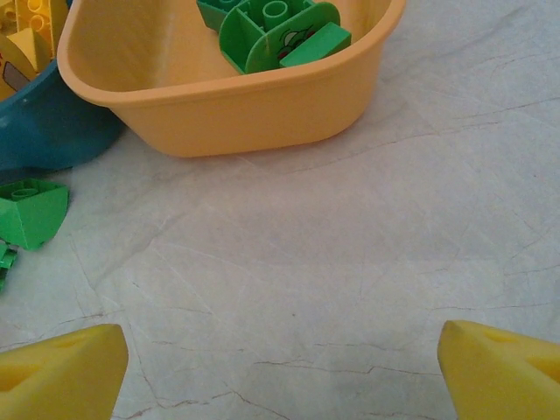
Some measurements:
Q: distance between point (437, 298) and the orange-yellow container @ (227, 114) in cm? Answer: 12.2cm.
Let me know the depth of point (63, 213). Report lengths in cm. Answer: 21.0cm.
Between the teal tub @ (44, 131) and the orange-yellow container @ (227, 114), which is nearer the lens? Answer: The orange-yellow container.
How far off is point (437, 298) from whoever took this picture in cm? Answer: 14.8cm.
